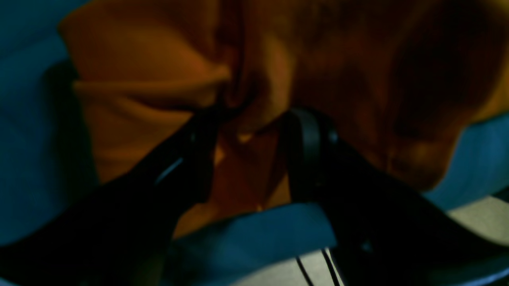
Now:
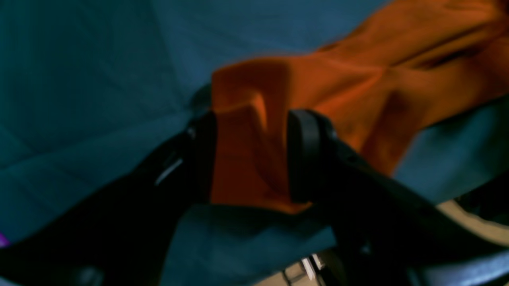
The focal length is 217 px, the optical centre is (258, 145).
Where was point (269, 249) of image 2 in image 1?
[281, 235]
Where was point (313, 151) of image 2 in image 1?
on the gripper
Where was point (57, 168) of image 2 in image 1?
out of view
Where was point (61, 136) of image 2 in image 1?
out of view
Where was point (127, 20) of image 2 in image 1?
out of view
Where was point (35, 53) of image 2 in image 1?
out of view
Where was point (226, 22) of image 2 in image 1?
out of view
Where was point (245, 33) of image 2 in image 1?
out of view
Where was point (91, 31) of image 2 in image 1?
out of view
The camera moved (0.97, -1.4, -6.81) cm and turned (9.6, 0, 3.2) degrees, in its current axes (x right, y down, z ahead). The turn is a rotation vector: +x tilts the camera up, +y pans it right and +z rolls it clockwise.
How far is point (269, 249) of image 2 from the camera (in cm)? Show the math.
In image 1: (281, 235)
Lens distortion: small
With the camera's turn undone = (281, 235) rotated by (-9.6, 0, -3.2) degrees = (290, 280)
Disparity in y = 280 - 249 = 31 px
Pixels from centre = 280 - 145 = 135 px
Depth = (focal length · move down - pixels from centre · move ahead) / disparity = (217 · (-1.4) - 135 · (-6.81)) / 31 = (-303.8 - (-919.35)) / 31 = 615.55 / 31 = 19.9 cm
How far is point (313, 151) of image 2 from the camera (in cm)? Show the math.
In image 1: it moves with the camera, so can't triangulate
Depth ≈ 8.5 cm
